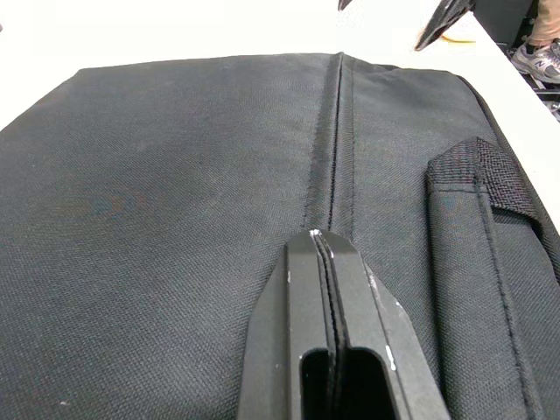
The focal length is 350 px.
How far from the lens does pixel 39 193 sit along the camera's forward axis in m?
0.129

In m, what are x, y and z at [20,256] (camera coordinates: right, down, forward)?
(-0.078, 0.014, 0.103)

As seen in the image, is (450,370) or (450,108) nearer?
(450,370)

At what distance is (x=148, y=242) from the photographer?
0.104 meters

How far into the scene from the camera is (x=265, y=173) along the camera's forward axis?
126mm

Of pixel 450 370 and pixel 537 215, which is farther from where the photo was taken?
pixel 537 215

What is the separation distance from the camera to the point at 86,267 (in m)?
0.099

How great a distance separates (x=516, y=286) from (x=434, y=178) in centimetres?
4.7

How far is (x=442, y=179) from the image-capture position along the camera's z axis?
13.1 centimetres

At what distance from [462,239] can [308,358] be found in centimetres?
7.6

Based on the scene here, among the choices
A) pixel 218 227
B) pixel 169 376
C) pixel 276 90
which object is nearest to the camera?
pixel 169 376

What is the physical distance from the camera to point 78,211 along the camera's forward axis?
0.387 feet

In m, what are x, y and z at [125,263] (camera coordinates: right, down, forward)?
(-0.044, 0.016, 0.099)

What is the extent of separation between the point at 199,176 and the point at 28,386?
0.252 feet

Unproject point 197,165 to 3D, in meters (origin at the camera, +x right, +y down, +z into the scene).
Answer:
(-0.031, -0.017, 0.131)

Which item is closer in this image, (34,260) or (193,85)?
(34,260)

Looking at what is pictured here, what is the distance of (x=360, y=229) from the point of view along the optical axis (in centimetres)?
10.8

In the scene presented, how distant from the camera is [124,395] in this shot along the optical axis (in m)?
0.073

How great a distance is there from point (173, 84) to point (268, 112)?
0.226ft

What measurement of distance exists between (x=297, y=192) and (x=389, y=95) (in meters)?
0.100

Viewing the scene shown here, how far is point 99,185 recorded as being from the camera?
0.128 metres

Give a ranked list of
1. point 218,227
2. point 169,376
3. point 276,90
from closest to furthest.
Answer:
point 169,376 < point 218,227 < point 276,90

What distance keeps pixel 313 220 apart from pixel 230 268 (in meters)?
0.030
